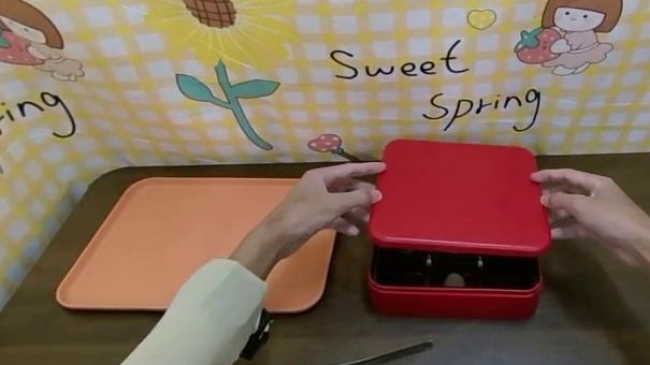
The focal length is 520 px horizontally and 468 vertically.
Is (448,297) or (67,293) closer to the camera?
(448,297)

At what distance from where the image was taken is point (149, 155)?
0.840 meters

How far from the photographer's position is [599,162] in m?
0.852

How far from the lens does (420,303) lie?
56.6 cm

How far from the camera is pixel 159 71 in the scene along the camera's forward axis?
2.197 ft

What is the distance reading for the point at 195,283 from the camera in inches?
17.91

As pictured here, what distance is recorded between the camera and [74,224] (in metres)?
0.778

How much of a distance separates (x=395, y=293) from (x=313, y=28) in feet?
1.067

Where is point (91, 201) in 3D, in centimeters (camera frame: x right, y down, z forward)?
(-31.7, 2.3, 81.4)

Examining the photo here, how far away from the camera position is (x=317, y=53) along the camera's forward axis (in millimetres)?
596

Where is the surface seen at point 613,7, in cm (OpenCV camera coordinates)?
(32.0, -21.5, 52.0)

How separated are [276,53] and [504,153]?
0.982 feet

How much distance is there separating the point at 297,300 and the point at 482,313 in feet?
0.671

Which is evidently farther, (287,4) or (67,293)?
(67,293)

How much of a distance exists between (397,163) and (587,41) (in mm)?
279

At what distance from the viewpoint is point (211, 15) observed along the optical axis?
0.582m

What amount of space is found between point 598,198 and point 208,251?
1.405ft

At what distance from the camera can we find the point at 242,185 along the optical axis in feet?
2.327

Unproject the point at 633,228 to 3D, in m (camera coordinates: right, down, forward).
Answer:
(0.274, 0.049, 0.437)

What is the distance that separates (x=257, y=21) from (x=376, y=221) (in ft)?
0.887
